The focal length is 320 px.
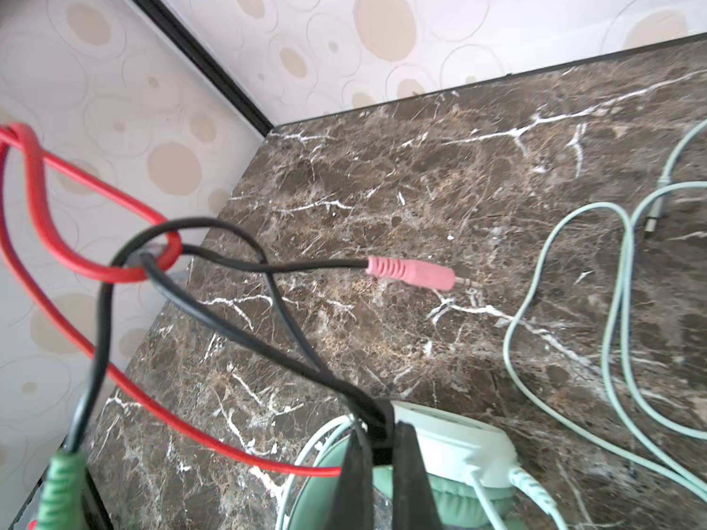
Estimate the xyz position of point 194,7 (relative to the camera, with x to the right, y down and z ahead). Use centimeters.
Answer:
(-29.8, -45.9, 63.1)

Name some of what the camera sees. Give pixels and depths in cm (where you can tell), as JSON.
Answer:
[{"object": "green plug", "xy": [57, 487], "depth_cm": 9.6}, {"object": "pink plug", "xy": [409, 273]}, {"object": "black cable", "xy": [248, 340]}]

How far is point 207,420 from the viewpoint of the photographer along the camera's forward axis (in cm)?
44.9

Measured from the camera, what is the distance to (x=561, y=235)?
283 millimetres

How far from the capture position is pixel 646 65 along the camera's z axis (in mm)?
307

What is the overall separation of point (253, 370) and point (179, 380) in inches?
6.59

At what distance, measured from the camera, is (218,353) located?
50.4 cm

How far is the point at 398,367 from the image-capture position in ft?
1.052

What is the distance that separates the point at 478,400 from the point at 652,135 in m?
0.285

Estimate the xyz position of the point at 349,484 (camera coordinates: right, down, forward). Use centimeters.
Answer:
(0.0, 4.5, 7.0)

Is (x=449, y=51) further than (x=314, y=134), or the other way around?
(x=314, y=134)

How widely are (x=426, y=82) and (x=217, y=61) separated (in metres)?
0.488

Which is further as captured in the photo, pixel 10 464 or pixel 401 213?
pixel 10 464

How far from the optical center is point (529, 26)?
390 mm

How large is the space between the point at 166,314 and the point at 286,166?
36.1 cm

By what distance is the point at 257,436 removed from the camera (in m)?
0.388

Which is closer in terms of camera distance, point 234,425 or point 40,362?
point 234,425

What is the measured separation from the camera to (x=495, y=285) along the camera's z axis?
299 mm
